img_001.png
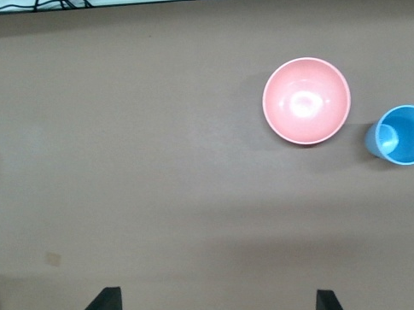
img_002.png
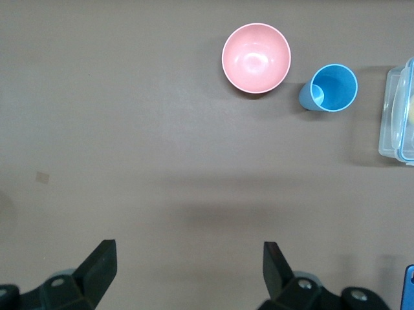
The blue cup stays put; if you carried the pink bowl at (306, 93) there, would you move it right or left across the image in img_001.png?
right

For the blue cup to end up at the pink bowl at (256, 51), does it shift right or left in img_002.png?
left

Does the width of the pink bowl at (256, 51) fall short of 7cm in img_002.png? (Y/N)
N

